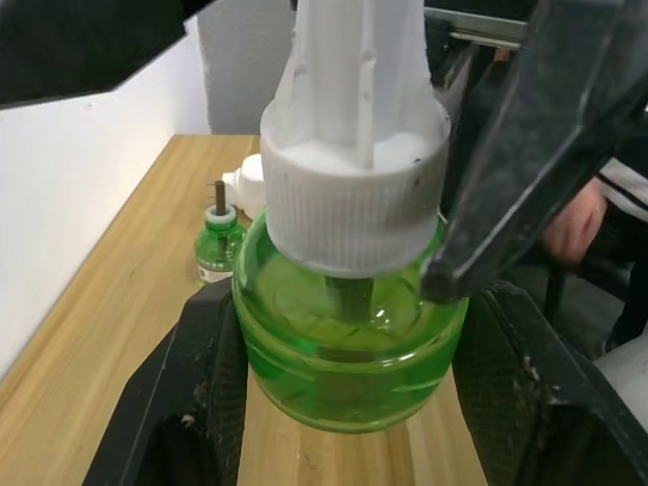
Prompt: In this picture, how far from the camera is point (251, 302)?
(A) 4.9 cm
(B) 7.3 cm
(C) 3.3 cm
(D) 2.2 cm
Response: B

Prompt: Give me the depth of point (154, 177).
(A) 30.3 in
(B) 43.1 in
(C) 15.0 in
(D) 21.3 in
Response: D

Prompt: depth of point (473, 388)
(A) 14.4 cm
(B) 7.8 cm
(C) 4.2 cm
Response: B

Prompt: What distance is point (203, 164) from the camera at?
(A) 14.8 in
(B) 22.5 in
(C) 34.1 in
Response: B

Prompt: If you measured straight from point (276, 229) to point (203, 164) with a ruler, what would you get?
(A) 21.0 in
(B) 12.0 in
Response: A

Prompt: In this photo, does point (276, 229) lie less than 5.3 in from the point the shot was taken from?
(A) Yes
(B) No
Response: A

